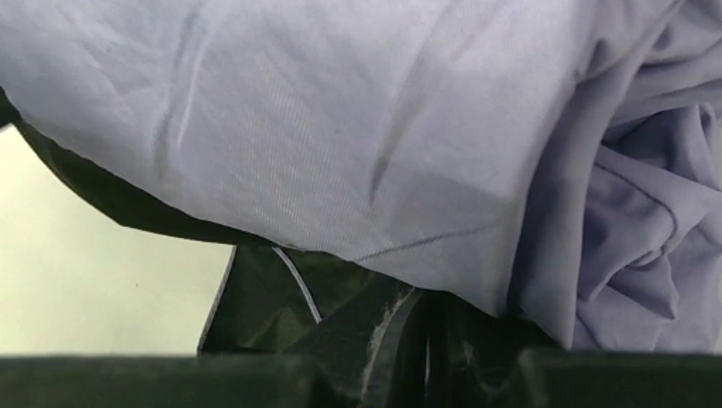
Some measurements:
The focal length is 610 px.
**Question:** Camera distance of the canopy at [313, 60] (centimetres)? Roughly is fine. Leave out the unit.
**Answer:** 8

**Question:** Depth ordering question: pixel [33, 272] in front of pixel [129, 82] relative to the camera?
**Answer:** No.

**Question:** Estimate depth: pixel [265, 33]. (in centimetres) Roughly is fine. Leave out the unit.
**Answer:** 8

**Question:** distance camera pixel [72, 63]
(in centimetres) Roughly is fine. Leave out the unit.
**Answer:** 9

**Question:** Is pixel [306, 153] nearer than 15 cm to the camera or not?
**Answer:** Yes.

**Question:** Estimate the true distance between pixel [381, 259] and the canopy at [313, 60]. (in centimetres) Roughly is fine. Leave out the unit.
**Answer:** 3

